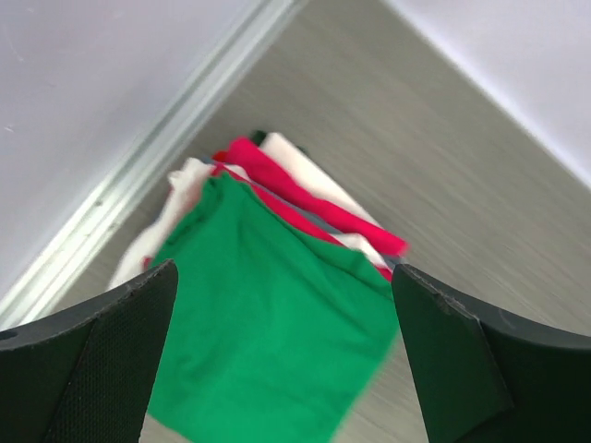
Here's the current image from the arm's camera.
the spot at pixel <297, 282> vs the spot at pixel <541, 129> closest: The spot at pixel <297, 282>.
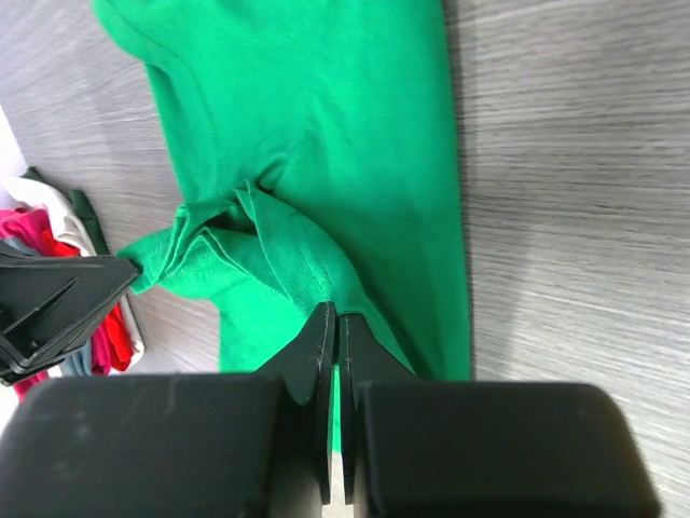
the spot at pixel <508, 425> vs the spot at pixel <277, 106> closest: The spot at pixel <508, 425>.
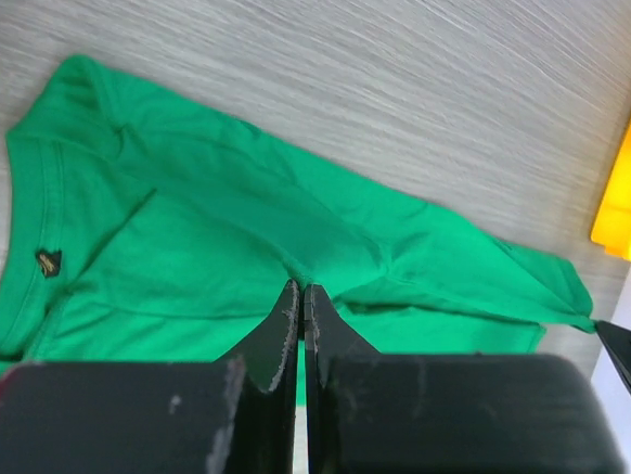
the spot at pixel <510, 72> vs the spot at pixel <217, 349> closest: The spot at pixel <217, 349>.
